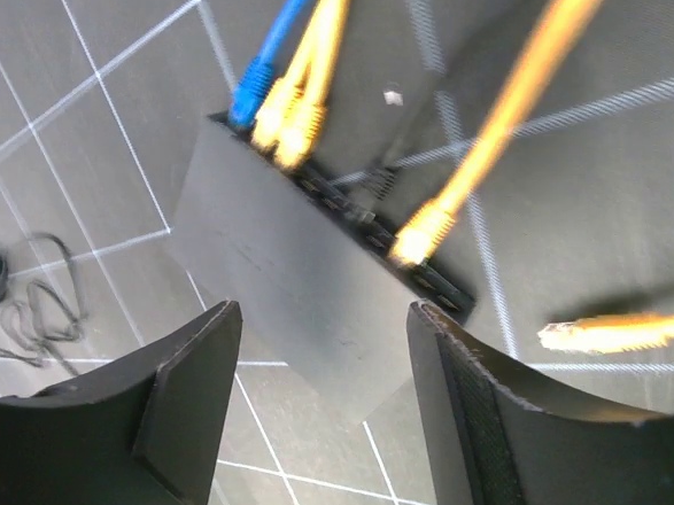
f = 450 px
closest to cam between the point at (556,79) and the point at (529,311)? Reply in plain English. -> I'd say the point at (556,79).
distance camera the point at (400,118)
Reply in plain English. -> It's 0.196 m away.
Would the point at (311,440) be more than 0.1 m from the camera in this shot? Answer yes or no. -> yes
